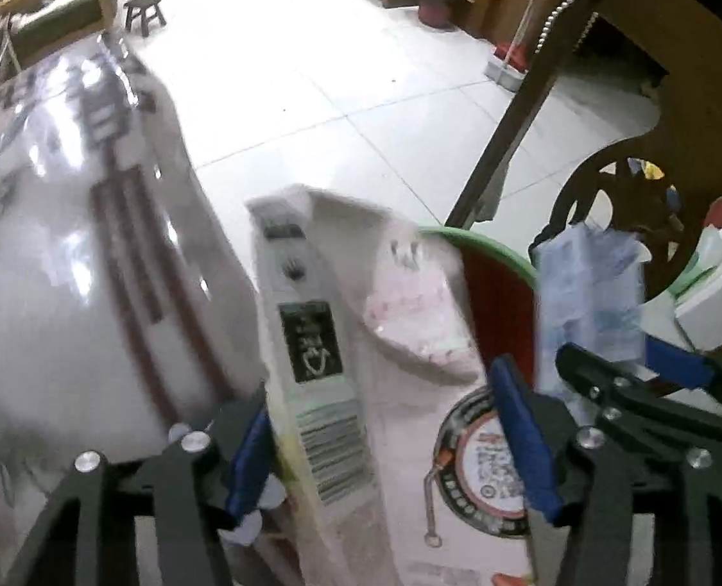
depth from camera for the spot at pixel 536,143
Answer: 1457 millimetres
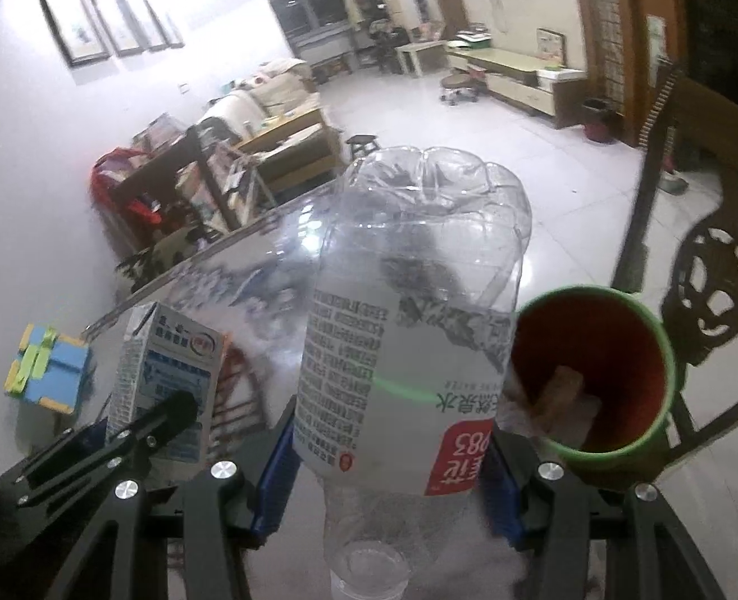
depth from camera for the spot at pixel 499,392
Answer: 83 millimetres
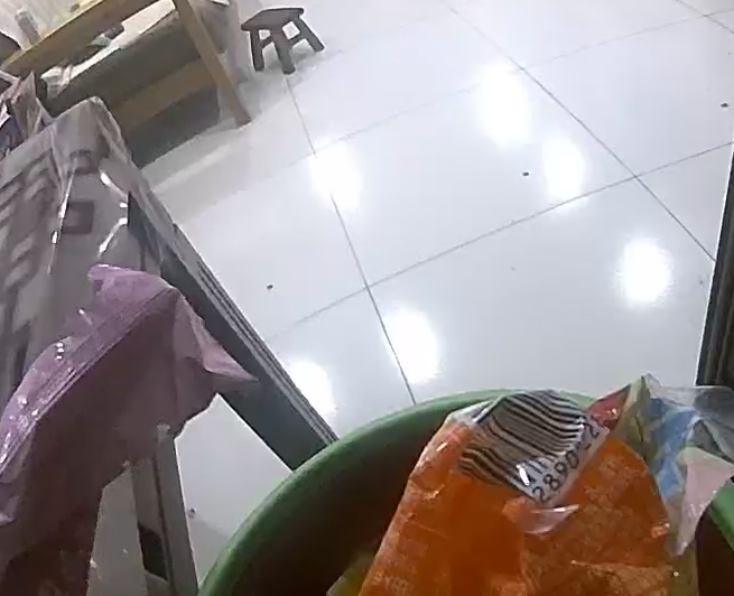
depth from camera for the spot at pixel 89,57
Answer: 2059 millimetres
